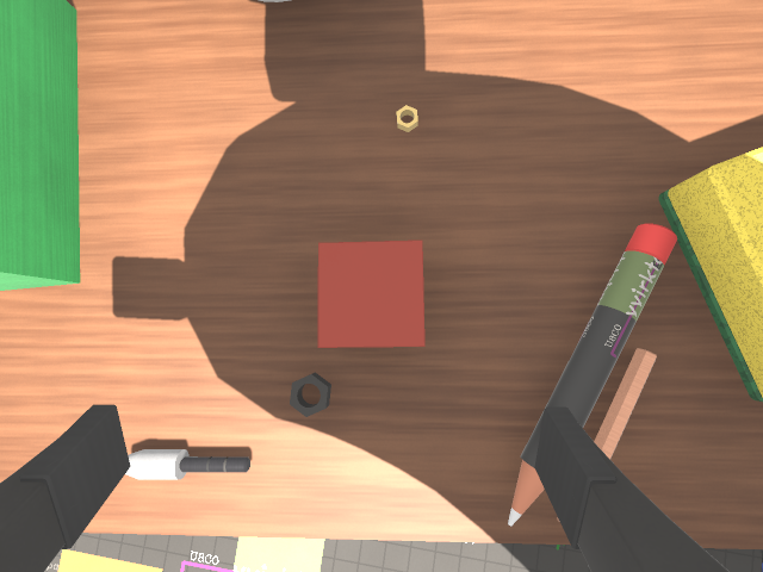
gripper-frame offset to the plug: left by 74mm, down by 62mm and forward by 59mm
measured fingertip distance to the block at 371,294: 60mm
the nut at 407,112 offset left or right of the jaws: right by 26mm
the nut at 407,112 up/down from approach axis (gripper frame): up by 82mm
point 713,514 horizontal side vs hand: right
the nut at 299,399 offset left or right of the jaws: left by 23mm
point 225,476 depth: 193mm
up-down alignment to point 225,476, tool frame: down by 73mm
